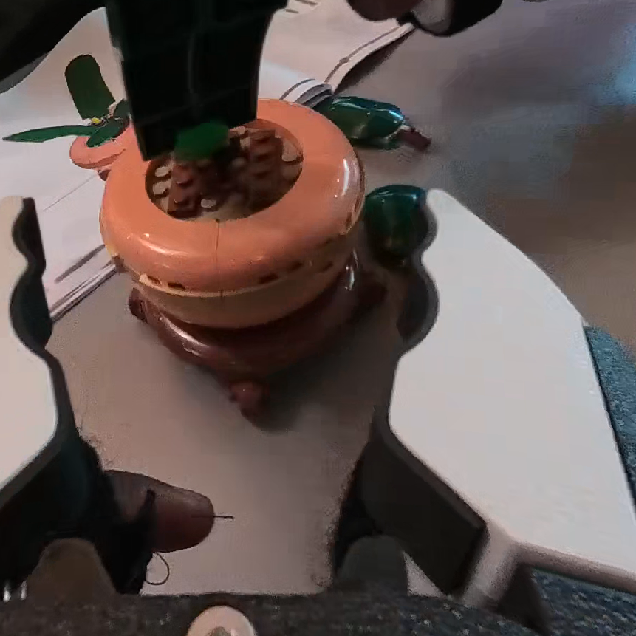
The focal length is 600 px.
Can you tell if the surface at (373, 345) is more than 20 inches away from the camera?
nope
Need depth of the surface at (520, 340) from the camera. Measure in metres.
It's roughly 0.092 metres from the lens.
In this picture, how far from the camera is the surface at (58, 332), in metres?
Around 0.228 metres.
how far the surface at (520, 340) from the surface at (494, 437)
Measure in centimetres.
roughly 1.9 centimetres
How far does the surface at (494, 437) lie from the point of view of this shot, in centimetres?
It's roughly 7.9 centimetres from the lens.
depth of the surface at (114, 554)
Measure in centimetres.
Maybe 16.5 centimetres.
